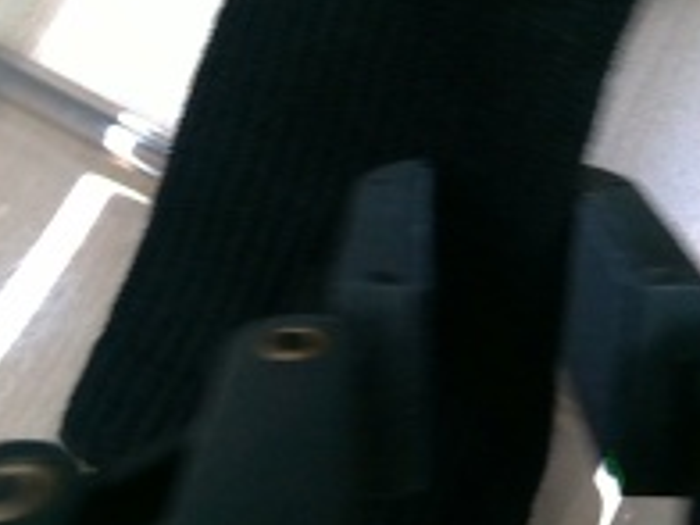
In this image, which is closer: the surface at (366,83) or the surface at (126,87)?
[1] the surface at (366,83)
[2] the surface at (126,87)
1
In this image, which is closer: the surface at (44,237) or the surface at (587,51)?
[1] the surface at (587,51)
[2] the surface at (44,237)
1
Calculate the distance from the surface at (605,166) to the surface at (5,101).
[1] 2.2 inches
[2] 4.3 inches
2
Estimate the camera's range to the surface at (51,112).
[1] 24.8 inches
[2] 5.7 inches
[3] 11.9 inches
2
Tell me the distance from the viewpoint to the surface at (5,101).
[1] 5.8 inches
[2] 1.4 inches
[3] 2.3 inches
[4] 3.6 inches
1
I want to know how far the surface at (605,166) is from the camera.
[1] 5.3 inches
[2] 9.4 inches
[3] 16.8 inches
1
